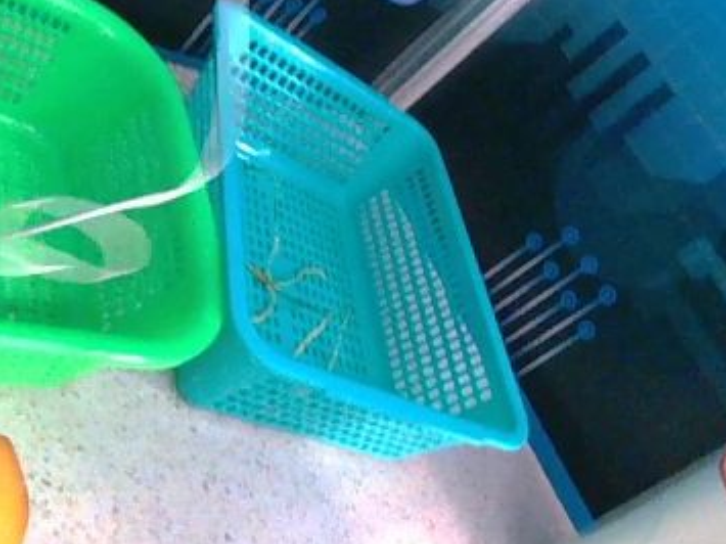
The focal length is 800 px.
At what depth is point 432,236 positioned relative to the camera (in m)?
0.708

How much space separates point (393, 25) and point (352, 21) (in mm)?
56

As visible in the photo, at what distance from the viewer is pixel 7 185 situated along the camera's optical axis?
50.5cm

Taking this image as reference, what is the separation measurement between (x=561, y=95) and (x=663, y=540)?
47.2 centimetres

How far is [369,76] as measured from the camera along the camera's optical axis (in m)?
0.939

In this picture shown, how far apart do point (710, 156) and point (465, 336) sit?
318 mm

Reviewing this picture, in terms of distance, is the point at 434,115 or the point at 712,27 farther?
the point at 434,115

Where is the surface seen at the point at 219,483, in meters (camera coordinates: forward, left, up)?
(0.501, 0.086, -0.127)

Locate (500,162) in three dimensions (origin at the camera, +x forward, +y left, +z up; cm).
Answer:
(88.6, -15.5, 12.4)

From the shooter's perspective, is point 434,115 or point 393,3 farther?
point 434,115

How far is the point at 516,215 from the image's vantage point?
34.32 inches

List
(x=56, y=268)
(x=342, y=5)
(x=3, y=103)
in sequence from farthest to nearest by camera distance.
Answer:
(x=342, y=5) > (x=3, y=103) > (x=56, y=268)

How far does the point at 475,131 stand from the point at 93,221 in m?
0.524

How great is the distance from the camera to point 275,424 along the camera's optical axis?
536 mm

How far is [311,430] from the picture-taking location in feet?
1.809

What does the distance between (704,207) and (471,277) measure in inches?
10.29

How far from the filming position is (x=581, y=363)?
82.2 centimetres

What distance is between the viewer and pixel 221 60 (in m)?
0.569

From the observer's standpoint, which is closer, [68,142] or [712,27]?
[68,142]

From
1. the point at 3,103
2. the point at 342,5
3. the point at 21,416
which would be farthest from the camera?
the point at 342,5

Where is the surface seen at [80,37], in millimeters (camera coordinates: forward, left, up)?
(512, 183, 152)

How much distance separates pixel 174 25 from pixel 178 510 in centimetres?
45.5

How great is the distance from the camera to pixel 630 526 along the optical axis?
1.898 feet
